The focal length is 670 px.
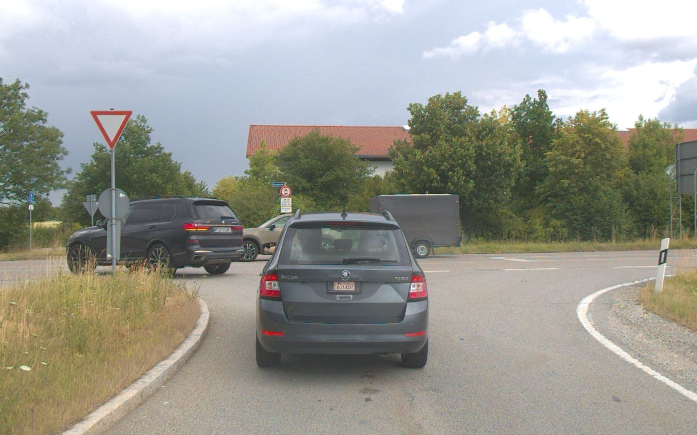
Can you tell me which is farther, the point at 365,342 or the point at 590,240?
the point at 590,240

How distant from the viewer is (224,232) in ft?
50.5

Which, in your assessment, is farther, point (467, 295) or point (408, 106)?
point (408, 106)

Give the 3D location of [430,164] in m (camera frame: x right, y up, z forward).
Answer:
(4.43, 2.72, 35.89)

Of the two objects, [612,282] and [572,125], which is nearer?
[612,282]

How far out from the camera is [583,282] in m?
13.6

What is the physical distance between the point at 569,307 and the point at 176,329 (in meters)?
6.11

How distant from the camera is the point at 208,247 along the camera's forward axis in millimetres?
14988

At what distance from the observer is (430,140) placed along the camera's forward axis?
120 feet

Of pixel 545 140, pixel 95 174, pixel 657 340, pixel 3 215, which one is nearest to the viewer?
pixel 657 340

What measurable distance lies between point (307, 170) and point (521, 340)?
36.0 metres

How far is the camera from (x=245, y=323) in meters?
8.77

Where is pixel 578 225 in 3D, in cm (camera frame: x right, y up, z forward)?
(1272, -43, 3658)

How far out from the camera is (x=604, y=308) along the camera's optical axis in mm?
10172

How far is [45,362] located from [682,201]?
39.7 meters

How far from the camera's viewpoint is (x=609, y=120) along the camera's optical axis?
3931cm

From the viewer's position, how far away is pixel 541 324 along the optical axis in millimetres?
8916

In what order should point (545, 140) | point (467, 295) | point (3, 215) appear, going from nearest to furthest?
point (467, 295) < point (3, 215) < point (545, 140)

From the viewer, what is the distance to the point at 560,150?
3841cm

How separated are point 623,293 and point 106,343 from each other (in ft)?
30.2

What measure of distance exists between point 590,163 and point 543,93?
914 centimetres

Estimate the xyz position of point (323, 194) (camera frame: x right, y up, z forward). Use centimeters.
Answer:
(-155, 136, 4224)

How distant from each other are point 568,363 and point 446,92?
3220 cm
